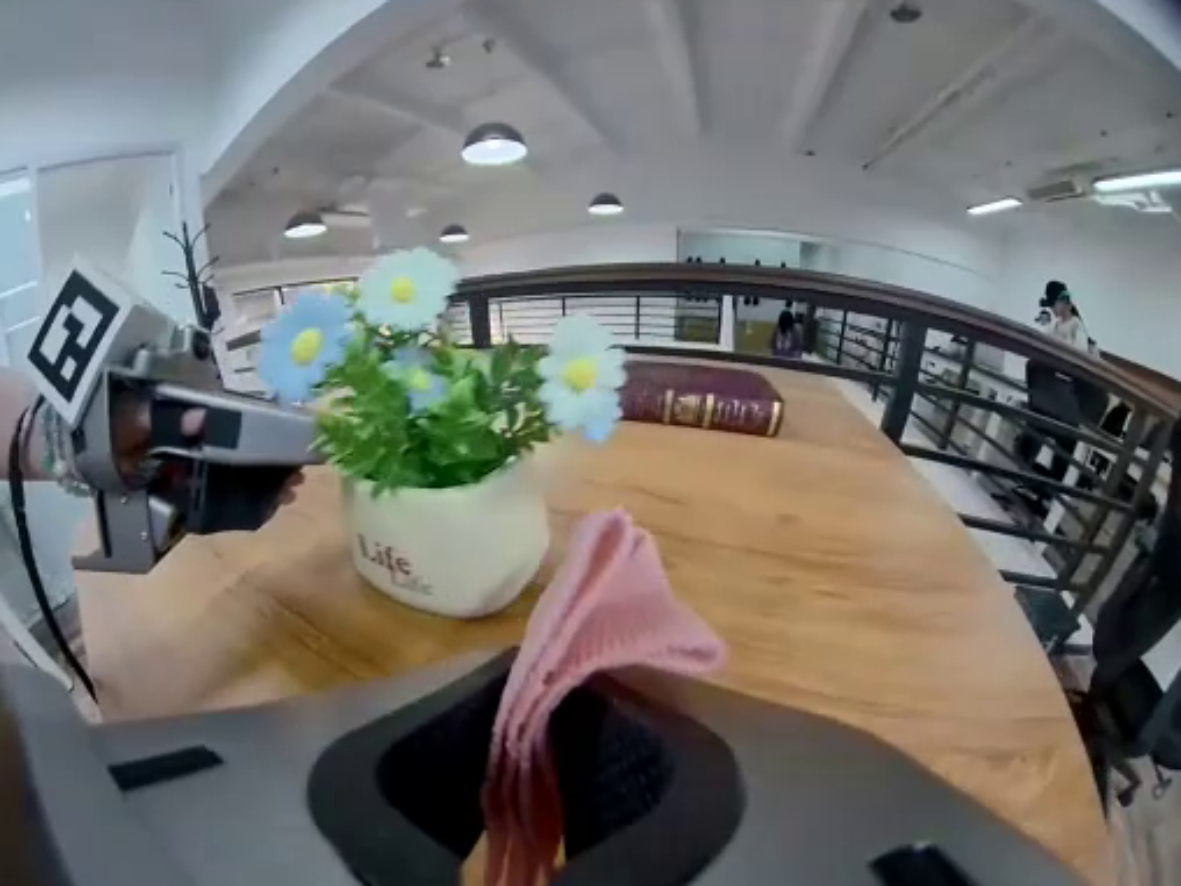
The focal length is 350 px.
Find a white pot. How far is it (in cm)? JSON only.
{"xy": [454, 549], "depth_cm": 16.7}
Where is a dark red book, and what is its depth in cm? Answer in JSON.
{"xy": [661, 394], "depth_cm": 40.4}
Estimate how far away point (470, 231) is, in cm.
511.0
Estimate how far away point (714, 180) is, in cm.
369.6
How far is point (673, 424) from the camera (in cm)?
41.2
